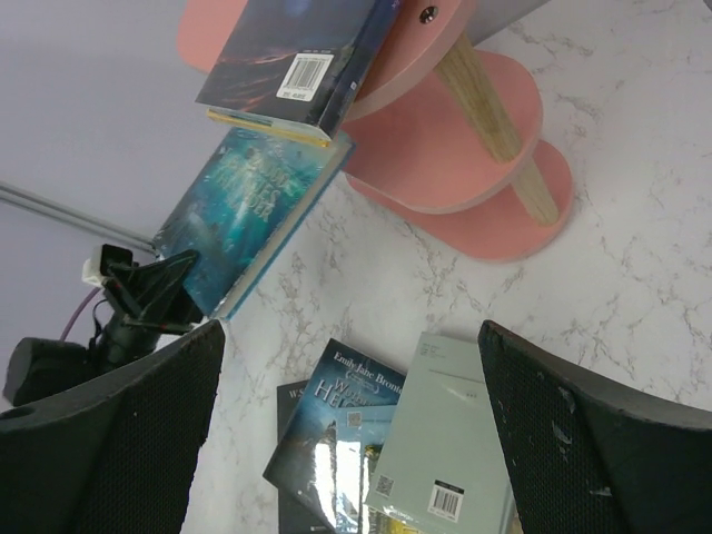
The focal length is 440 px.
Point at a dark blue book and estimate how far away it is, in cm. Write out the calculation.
Position in the image: (347, 378)
Endpoints: (299, 501), (369, 357)
Size in pixels = √((369 − 299)² + (501 − 357)²) = 160 px
True size ≈ 21.3 cm
Distance = focal length × true size ÷ size in pixels = 440 × 21.3 ÷ 160 = 58.6 cm
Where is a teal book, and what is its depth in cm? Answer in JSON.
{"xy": [260, 183], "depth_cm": 42.5}
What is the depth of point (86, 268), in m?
0.50
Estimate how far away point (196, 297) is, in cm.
43.3
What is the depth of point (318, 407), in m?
0.61
